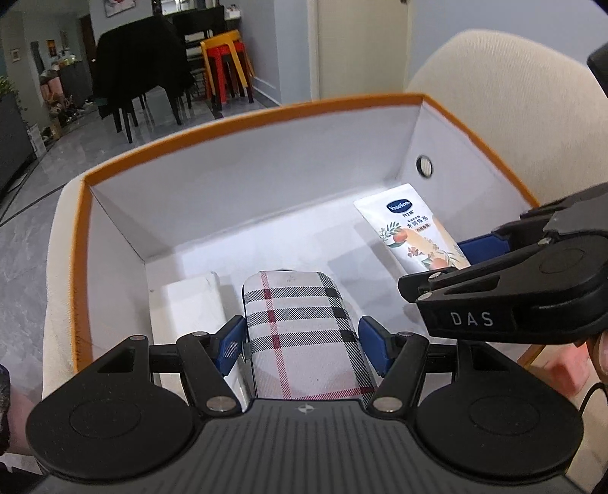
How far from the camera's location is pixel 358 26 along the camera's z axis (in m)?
1.33

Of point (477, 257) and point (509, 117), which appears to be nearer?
point (477, 257)

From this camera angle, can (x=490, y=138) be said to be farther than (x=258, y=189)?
Yes

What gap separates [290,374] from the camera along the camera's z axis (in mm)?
118

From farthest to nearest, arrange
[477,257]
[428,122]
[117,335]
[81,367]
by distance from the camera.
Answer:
[428,122] > [477,257] > [117,335] > [81,367]

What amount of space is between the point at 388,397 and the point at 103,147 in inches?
96.10

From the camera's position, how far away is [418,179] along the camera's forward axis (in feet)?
0.90

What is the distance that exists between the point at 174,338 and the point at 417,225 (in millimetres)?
187

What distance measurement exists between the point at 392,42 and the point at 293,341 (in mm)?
2088

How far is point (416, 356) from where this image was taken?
0.271ft

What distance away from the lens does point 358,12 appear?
1261 millimetres

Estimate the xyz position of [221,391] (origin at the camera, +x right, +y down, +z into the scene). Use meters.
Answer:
(-0.022, 0.036, 0.065)

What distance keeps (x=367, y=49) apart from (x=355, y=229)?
182.1 centimetres

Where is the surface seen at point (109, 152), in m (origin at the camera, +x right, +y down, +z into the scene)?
(-1.412, -0.718, 1.587)

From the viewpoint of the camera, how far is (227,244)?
0.26 m

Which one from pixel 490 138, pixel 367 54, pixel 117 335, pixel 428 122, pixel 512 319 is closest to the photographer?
pixel 512 319

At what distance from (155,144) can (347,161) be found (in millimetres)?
170

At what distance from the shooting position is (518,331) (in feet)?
0.22

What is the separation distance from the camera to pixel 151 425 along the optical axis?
0.05 m

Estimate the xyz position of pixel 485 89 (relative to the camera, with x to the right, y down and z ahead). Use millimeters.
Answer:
(263, -241, 303)

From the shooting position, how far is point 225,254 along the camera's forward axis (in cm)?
25.0

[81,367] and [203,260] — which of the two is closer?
[81,367]
